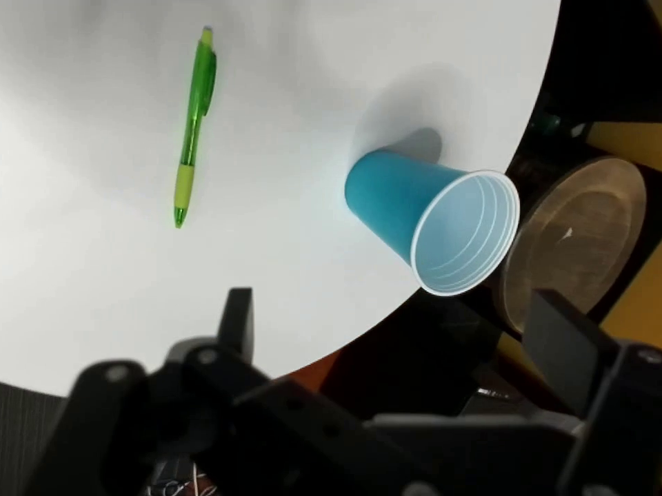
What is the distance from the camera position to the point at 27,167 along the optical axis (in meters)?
0.305

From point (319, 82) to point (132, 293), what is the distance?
214mm

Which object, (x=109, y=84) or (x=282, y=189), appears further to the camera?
(x=282, y=189)

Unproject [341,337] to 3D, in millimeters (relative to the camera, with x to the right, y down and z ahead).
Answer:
(10, 89, 504)

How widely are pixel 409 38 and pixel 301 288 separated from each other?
0.752 feet

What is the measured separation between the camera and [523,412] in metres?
1.511

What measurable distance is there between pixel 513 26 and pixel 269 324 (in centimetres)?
34.6

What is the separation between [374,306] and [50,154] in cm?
32.4

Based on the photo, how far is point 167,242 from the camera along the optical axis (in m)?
0.372

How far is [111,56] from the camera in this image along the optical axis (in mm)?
305

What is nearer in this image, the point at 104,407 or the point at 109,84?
the point at 104,407

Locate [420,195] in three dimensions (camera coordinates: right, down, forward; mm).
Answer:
(61, -36, 354)

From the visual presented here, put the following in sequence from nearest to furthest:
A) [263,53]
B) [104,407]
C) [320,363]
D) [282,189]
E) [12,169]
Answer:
[104,407] < [12,169] < [263,53] < [282,189] < [320,363]

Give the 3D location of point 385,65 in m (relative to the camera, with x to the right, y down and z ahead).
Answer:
(0.043, -0.148, 0.412)

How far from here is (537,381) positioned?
1718 millimetres

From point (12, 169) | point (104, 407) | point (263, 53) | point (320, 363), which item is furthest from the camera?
point (320, 363)

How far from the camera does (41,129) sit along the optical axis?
301 millimetres

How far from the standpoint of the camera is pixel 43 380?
346 mm

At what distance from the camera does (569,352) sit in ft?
0.461

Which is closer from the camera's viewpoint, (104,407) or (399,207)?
(104,407)

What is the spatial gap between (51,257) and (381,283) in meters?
0.300

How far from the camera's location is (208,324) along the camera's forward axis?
1.356 feet

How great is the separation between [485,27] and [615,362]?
399 mm
